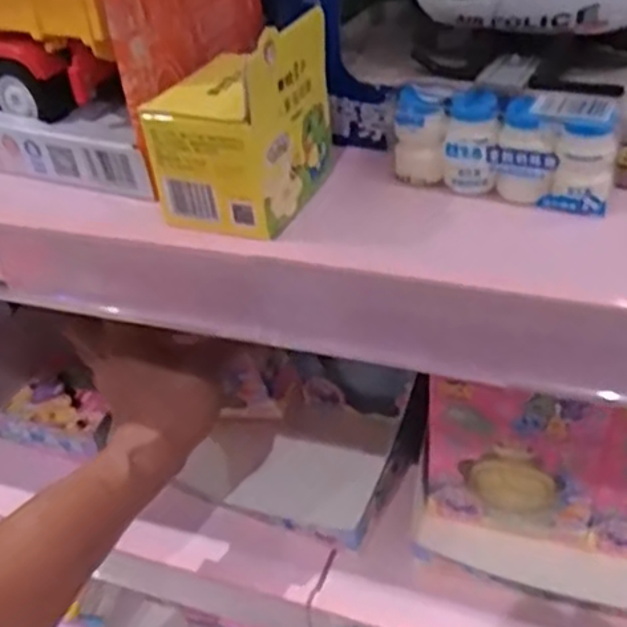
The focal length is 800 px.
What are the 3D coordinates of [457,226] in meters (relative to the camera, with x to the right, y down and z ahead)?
(0.068, -0.041, 0.380)

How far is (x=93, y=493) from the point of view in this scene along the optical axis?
46.1 centimetres

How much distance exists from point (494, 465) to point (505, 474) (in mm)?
11

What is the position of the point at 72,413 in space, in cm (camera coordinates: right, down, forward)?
(-20.7, 8.6, 68.4)

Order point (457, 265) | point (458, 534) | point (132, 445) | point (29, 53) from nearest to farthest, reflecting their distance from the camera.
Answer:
point (457, 265), point (29, 53), point (132, 445), point (458, 534)

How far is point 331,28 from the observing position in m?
0.407

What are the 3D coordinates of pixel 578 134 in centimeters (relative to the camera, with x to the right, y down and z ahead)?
(11.8, -7.9, 36.0)

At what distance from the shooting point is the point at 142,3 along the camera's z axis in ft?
1.264

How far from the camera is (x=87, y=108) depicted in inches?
17.32

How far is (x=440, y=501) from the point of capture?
0.568 m

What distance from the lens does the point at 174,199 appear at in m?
0.392

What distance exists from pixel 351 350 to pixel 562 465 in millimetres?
216

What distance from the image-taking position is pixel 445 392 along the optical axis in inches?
19.85

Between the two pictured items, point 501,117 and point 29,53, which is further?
point 29,53

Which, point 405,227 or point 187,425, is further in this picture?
point 187,425

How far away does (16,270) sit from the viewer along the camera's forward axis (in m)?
0.423

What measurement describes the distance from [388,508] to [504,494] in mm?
81

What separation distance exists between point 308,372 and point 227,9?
1.024ft

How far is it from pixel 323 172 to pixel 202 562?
0.295 metres

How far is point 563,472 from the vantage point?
510mm

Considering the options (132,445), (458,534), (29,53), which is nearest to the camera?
(29,53)

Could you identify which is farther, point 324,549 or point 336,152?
point 324,549

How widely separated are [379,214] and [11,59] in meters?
0.216
